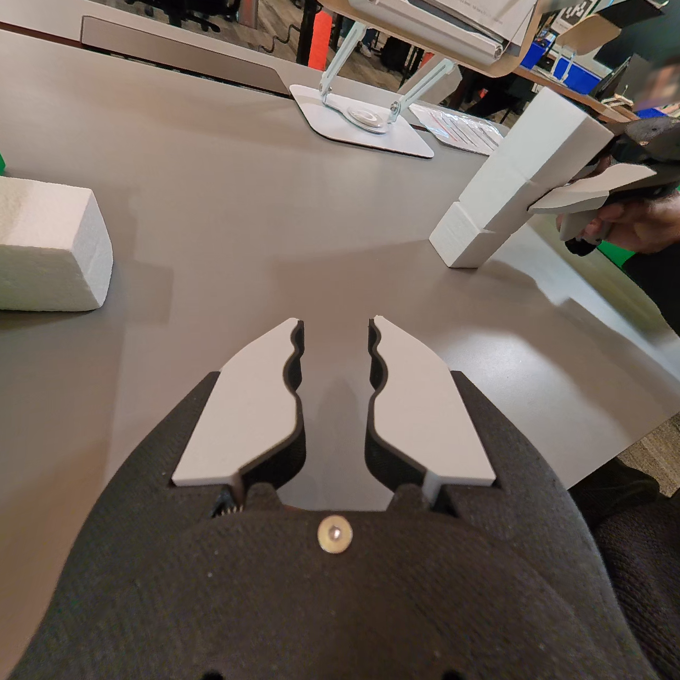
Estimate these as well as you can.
Depth to point <111, 158>, please. Round it. Spell it out. twenty-four centimetres
Work out which of point <482, 285> and point <444, 417> is closer to the camera. point <444, 417>
Distance from camera to point <283, 446>: does it exceed 10 centimetres? (Y/N) N
What's the camera depth reading for point <608, 336>? Round it. Spell it out. thirty-four centimetres
